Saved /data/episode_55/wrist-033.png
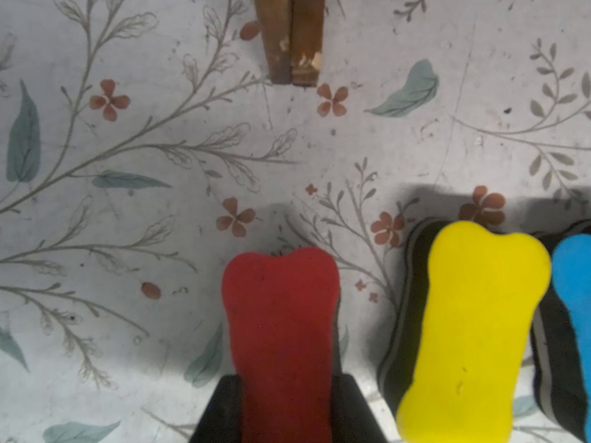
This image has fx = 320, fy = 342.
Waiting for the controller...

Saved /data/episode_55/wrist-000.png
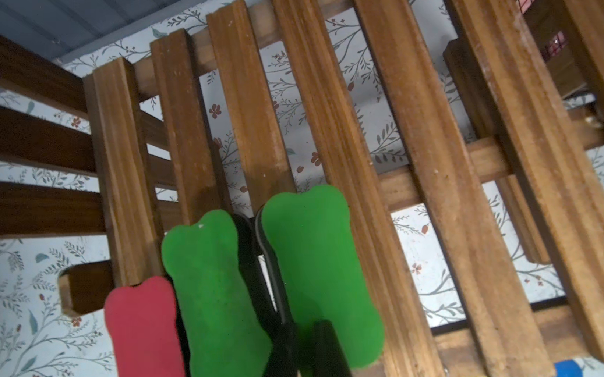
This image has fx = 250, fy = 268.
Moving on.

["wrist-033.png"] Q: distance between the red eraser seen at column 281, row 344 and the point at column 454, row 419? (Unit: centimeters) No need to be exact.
6 cm.
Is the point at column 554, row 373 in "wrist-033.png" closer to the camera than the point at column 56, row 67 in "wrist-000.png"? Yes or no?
Yes.
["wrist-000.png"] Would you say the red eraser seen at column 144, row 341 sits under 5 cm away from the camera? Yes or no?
No.
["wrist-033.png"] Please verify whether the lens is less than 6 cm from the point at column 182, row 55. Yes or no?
No.
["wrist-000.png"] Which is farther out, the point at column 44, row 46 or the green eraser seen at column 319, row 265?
The point at column 44, row 46.
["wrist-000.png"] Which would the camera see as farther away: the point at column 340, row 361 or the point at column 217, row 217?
The point at column 217, row 217.
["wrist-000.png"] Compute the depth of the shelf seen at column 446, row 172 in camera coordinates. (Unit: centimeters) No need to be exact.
11 cm.
